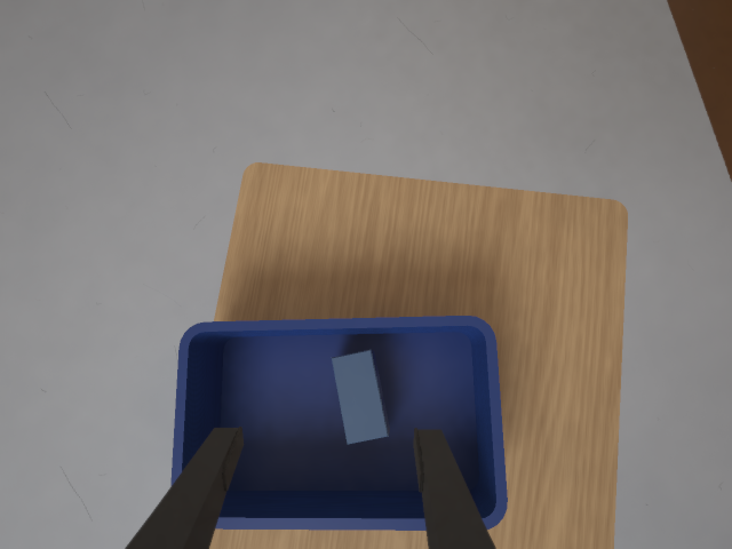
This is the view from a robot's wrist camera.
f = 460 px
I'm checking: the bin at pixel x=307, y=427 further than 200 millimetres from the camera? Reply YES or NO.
YES

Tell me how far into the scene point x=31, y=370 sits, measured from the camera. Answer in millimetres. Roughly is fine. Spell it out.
three hundred ninety-four millimetres

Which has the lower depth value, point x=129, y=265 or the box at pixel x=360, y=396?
the box at pixel x=360, y=396

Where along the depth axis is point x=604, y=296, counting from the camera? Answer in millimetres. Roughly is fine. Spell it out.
three hundred seventy-one millimetres

